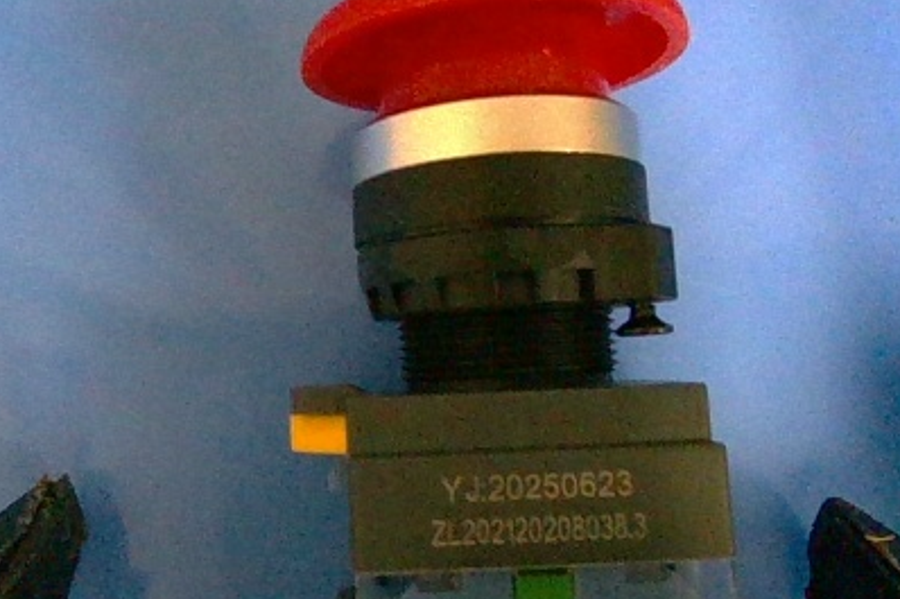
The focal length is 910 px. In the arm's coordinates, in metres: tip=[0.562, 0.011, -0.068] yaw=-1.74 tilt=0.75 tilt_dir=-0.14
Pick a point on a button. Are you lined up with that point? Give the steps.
Button: at (516, 421)
Where the gripper would land if lowered straight down: (426, 490)
Gap right in the image ≈ 0.005 m
Gap up in the image ≈ 0.005 m
Image right, in the arm's axes = (cos(yaw), sin(yaw)) = (cos(-1.74), sin(-1.74)) = (-0.168, -0.986)
Image up, in the arm's axes = (-sin(yaw), cos(yaw)) = (0.986, -0.168)
Move = gap right × image right + gap up × image up = 0.005 × (-0.168, -0.986) + 0.005 × (0.986, -0.168) = (0.004, -0.006) m
Goal = tip + move = (0.562, 0.011) + (0.004, -0.006) = (0.566, 0.005) m
Length of the move = √(0.004² + (-0.006)²) = 0.007 m
Lined up (within 0.02 m)? 0.007 < 0.02, so yes
